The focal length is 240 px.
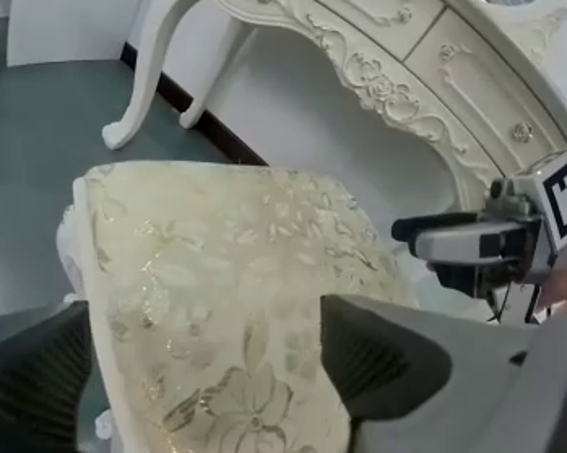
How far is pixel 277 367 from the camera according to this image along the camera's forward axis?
0.460ft

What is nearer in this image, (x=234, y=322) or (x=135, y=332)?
(x=135, y=332)

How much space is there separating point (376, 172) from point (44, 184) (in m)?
1.000

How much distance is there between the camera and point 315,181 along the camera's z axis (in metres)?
0.316

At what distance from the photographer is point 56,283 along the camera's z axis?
0.386 m

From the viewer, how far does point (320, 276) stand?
212 millimetres

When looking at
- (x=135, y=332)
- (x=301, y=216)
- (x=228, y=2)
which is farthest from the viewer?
(x=228, y=2)

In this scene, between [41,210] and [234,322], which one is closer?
[234,322]

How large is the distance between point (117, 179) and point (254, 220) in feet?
0.359

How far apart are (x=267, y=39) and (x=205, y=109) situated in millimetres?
389

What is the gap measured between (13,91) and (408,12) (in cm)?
114.4

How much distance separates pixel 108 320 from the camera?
10.1cm

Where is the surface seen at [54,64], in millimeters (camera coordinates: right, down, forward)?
(-955, -697, 603)

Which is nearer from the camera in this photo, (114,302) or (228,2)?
(114,302)

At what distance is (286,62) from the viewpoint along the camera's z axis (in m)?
0.702

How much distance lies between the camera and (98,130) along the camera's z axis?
627 millimetres

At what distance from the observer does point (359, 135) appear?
0.763 m

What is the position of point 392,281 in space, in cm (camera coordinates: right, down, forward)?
(12.9, 6.6, 29.7)

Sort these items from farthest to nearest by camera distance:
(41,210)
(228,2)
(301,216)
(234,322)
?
1. (41,210)
2. (228,2)
3. (301,216)
4. (234,322)

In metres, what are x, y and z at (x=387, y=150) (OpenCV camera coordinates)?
(0.336, -0.229, 0.762)

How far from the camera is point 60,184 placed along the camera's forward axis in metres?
0.471

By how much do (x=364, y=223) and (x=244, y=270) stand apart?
221 millimetres

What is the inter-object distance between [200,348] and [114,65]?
1.371 meters
